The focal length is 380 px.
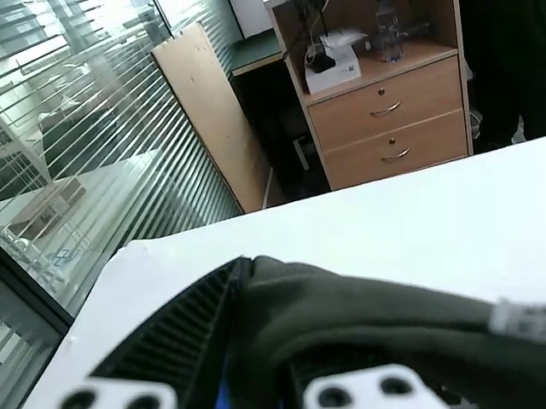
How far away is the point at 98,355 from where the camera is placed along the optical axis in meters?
0.548

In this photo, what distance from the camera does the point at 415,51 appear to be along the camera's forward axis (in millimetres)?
1349

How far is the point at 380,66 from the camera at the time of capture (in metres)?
1.361

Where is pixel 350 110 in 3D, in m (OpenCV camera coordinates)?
(0.276, -0.336, 1.374)

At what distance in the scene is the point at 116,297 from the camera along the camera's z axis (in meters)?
0.639

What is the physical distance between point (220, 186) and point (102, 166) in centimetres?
54.2

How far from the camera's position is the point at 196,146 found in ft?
4.186

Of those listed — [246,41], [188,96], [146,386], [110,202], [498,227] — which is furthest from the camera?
[246,41]

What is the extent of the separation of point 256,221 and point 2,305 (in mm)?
406

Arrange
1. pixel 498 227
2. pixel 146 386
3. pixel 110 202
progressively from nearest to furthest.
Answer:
1. pixel 146 386
2. pixel 498 227
3. pixel 110 202

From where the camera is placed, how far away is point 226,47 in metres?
1.817

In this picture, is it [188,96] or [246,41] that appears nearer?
[188,96]

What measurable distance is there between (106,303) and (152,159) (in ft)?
1.617

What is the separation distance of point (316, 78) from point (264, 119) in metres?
0.660

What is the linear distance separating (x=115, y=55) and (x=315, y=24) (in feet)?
2.536

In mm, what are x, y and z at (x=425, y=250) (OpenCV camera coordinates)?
(189, 58, 479)

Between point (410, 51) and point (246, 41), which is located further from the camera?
point (246, 41)

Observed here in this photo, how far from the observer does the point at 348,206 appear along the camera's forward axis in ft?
1.981

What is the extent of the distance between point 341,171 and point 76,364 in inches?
45.96

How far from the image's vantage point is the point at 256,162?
65.85 inches

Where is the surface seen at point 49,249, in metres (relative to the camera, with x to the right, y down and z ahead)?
(-0.395, 0.079, 0.684)

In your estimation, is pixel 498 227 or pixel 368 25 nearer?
pixel 498 227

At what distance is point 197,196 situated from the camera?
1.203 m
